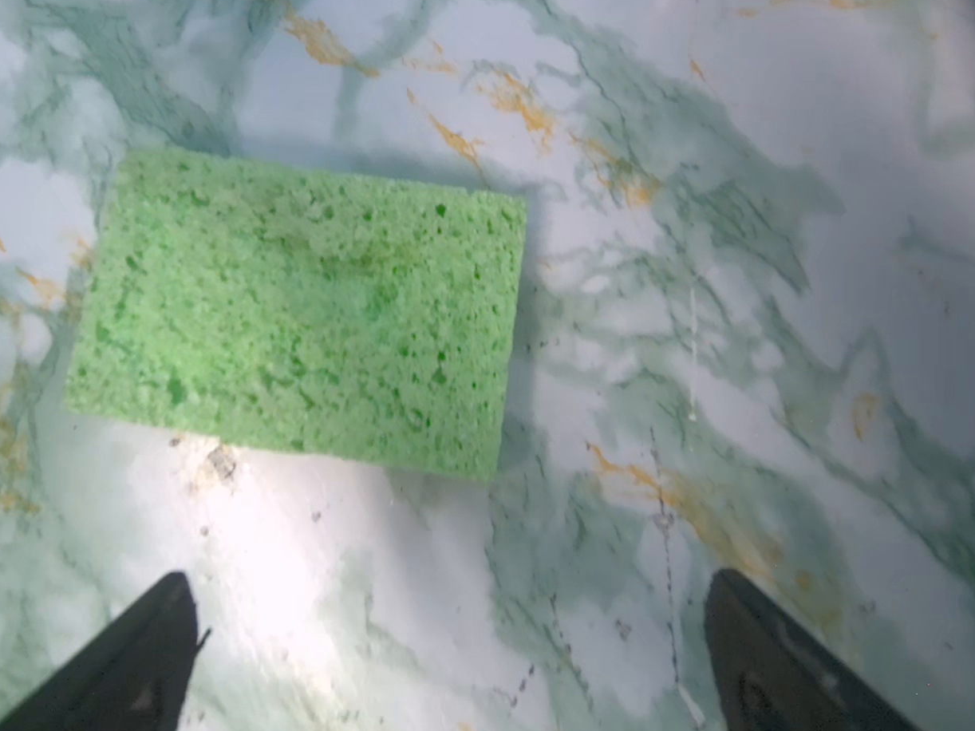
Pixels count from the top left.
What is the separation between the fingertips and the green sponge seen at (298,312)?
7.7 cm

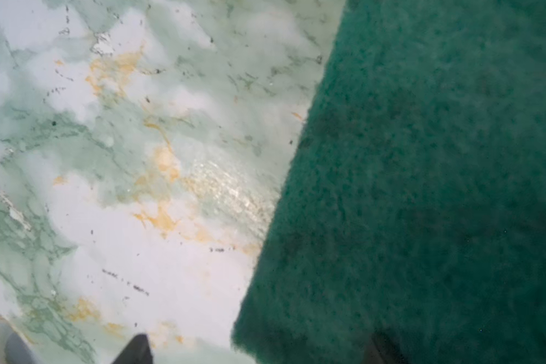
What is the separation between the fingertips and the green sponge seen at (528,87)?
8.5 cm

